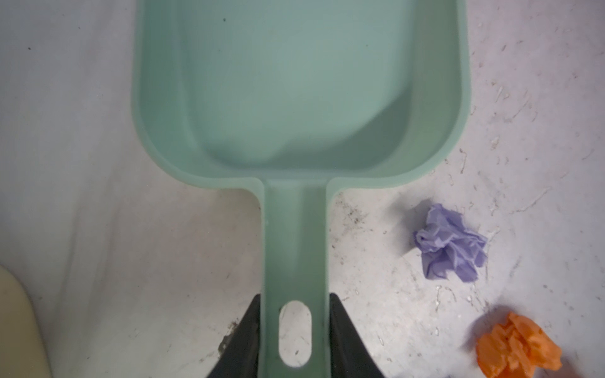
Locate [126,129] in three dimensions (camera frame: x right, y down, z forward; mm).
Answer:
(-97, -30, 121)

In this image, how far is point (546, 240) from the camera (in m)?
0.111

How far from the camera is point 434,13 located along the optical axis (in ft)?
0.368

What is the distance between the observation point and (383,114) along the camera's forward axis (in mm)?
115

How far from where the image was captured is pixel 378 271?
0.379 ft

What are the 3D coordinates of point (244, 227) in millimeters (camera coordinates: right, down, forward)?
(-30, 22, 119)

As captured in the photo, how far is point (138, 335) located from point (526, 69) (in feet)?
0.827

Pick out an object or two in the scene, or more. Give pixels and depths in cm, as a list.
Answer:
- mint-green plastic dustpan (295,98): 11.6 cm

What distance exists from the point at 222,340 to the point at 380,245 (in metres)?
0.101

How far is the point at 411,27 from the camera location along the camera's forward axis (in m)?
0.114

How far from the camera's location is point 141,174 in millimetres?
121

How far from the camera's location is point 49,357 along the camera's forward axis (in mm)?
124

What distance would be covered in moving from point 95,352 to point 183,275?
0.068m

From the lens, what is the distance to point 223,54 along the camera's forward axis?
117 mm

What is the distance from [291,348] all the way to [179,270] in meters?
0.075
